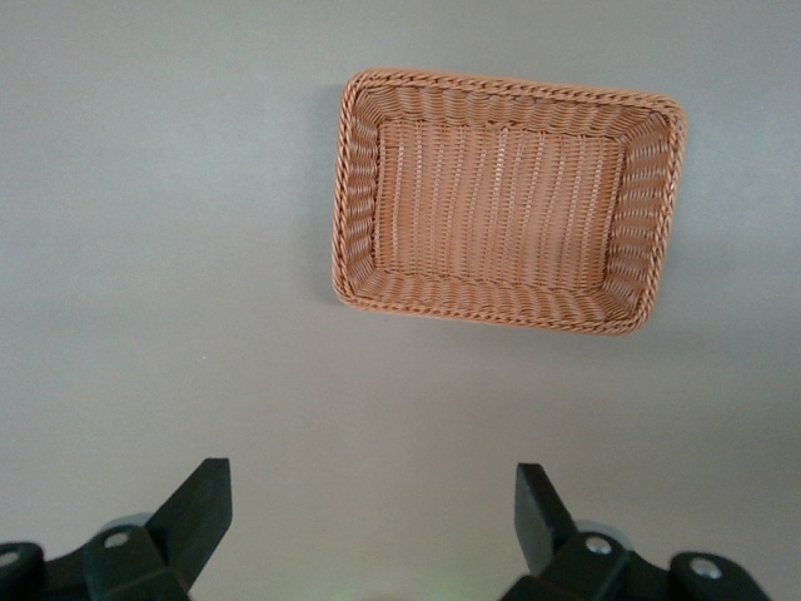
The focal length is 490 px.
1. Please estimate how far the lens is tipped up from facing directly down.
About 12°.
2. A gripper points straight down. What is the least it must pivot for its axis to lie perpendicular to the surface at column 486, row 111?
About 68°.
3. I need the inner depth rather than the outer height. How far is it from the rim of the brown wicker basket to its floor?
About 6.3 cm.
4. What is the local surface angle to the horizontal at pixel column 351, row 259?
About 68°.
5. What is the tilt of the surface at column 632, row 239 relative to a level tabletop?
About 72°.
